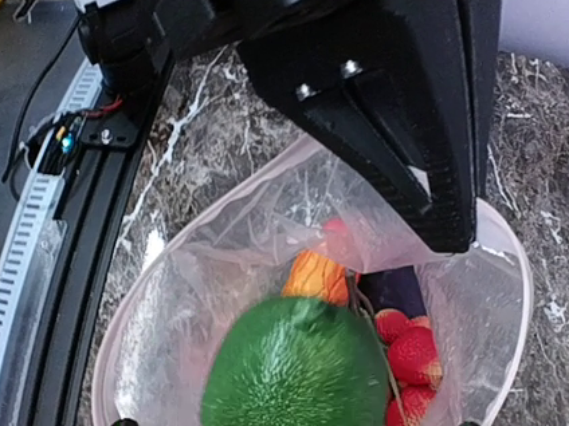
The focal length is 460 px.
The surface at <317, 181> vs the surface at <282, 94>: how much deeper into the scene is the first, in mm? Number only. 44
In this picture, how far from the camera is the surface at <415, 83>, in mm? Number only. 99
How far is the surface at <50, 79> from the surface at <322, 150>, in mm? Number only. 521
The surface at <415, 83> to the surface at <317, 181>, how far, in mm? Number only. 80
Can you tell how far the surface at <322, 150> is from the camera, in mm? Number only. 166
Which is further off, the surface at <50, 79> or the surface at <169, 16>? surface at <50, 79>
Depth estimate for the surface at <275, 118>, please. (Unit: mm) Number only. 518
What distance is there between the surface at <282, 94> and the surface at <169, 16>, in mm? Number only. 45
